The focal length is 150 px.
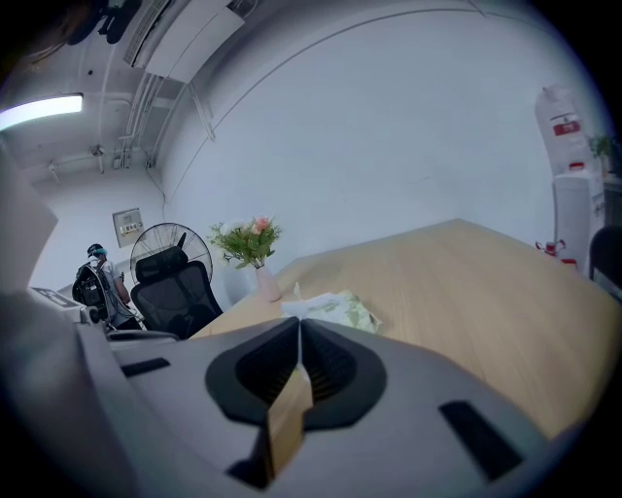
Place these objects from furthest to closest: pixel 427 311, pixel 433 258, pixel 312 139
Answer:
1. pixel 312 139
2. pixel 433 258
3. pixel 427 311

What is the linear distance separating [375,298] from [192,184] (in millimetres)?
1992

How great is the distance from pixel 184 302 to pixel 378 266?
108.7 centimetres

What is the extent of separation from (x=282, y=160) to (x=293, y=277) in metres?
0.729

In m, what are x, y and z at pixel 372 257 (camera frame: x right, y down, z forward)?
(0.256, 0.035, 0.532)

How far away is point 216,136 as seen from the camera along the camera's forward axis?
102.8cm

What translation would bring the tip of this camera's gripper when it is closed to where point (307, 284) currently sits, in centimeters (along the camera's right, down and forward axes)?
(1.3, 7.9, 41.5)

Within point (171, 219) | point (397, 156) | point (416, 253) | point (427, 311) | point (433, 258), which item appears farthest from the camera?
point (171, 219)

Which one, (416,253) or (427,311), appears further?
(416,253)

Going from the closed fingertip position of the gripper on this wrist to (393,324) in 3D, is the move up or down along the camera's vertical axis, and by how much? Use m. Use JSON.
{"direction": "down", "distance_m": 0.080}

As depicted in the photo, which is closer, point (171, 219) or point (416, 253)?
point (416, 253)

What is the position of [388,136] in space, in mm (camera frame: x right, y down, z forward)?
(412, -558, 572)

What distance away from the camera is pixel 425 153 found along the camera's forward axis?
521 mm

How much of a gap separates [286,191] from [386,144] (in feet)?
2.077

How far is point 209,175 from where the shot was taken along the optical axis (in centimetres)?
119.4

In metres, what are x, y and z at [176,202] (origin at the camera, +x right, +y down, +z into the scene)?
(-1.896, -0.666, 1.686)

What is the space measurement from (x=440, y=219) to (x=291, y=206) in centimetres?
85.4

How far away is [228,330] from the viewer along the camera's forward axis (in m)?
0.380

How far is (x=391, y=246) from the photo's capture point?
0.557m

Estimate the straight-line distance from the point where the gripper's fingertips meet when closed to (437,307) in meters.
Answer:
0.263

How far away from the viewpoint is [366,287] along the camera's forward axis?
1.182ft

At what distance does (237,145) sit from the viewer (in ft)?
3.144

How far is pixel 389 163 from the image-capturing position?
616 millimetres

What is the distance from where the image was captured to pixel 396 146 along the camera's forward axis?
57.3cm

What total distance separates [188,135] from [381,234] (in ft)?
7.463

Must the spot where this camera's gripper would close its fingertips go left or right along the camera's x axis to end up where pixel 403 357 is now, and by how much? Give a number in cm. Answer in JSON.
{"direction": "right", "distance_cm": 5.4}

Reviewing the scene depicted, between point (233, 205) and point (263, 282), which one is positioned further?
point (233, 205)
